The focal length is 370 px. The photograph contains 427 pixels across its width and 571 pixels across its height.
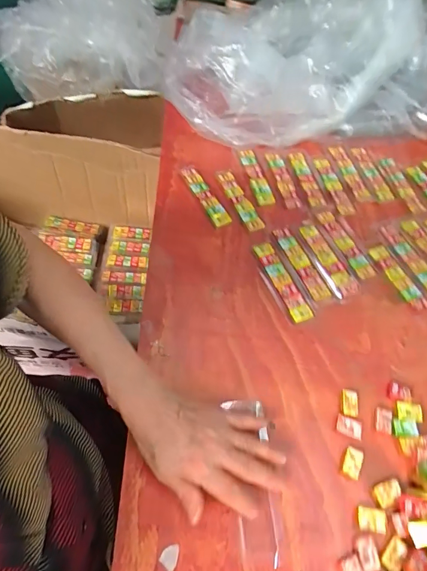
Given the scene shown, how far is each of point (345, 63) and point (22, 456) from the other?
2.360 feet

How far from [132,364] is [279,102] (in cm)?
51.0

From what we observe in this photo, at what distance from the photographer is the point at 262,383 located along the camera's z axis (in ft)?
1.349

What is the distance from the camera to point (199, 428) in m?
0.334

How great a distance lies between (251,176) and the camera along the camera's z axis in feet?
1.896

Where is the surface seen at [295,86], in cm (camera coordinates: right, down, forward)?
(13.8, -33.5, 62.5)

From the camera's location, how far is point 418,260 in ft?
1.689

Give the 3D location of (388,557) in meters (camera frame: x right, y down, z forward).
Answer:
(0.155, 0.241, 0.325)

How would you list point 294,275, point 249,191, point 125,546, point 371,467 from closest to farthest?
point 125,546, point 371,467, point 294,275, point 249,191

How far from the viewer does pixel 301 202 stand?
0.559 metres

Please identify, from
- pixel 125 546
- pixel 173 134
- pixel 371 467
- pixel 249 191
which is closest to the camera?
pixel 125 546

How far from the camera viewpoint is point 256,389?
40.7 cm

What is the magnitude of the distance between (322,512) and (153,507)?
0.156 m

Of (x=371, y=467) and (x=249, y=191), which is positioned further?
(x=249, y=191)

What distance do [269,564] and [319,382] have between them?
0.590 ft

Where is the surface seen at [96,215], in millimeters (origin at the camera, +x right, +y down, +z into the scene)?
(-273, -162, 844)

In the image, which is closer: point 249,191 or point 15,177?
point 249,191

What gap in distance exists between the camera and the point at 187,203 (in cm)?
54.0

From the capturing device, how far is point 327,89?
604 millimetres

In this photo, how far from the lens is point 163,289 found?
463 mm

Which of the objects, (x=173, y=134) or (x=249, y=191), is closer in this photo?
(x=249, y=191)

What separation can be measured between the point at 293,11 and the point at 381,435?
65.6cm

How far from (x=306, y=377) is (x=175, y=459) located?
0.176m
